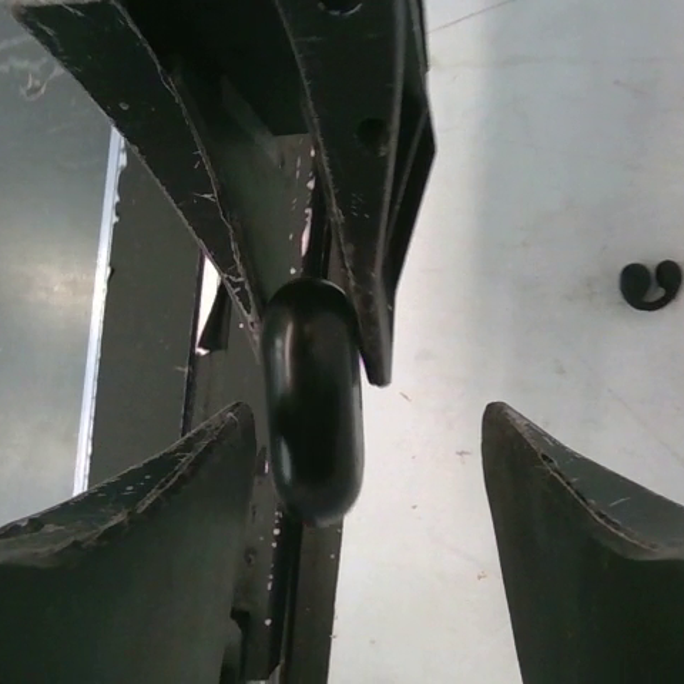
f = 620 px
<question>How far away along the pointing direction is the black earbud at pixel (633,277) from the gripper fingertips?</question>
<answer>114mm</answer>
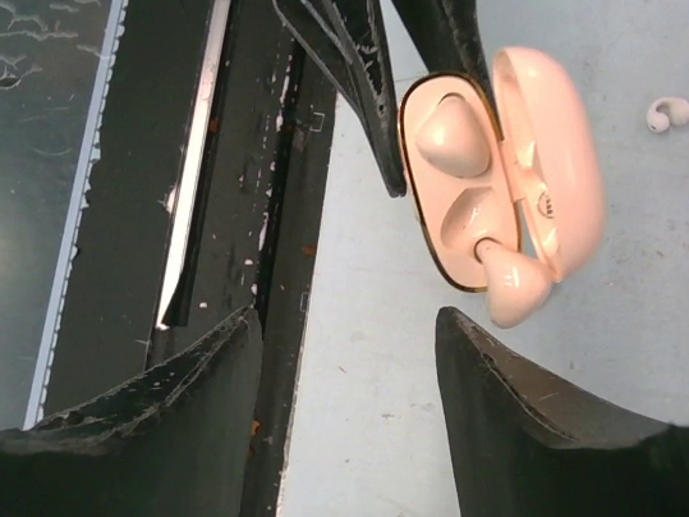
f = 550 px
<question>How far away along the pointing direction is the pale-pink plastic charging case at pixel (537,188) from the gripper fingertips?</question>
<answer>6mm</answer>
